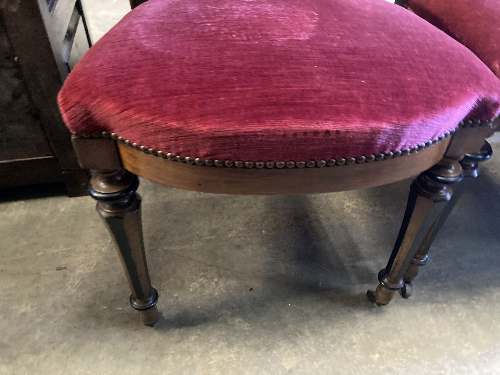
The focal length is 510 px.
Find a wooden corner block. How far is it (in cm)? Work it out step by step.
Position in the image: (97, 153)
Edges: (71, 141), (121, 163)
Apparent size = √((121 - 71)² + (163 - 141)²) = 55 px
Actual size ≈ 6.5 cm
Distance = focal length × actual size / apparent size = 510 × 6.5 / 55 = 60.3 cm
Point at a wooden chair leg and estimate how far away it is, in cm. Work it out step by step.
Position in the image: (127, 235)
Edges: (109, 172), (151, 325)
Apparent size = √((151 - 109)² + (325 - 172)²) = 159 px
Actual size ≈ 21.1 cm
Distance = focal length × actual size / apparent size = 510 × 21.1 / 159 = 67.7 cm
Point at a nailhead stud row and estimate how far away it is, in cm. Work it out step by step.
Position in the image: (282, 163)
Edges: (72, 133), (492, 121)
Apparent size = √((492 - 72)² + (133 - 121)²) = 420 px
Actual size ≈ 46.2 cm
Distance = focal length × actual size / apparent size = 510 × 46.2 / 420 = 56.1 cm
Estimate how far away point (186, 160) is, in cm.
55.5
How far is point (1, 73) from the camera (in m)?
0.889
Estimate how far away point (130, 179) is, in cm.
65.1
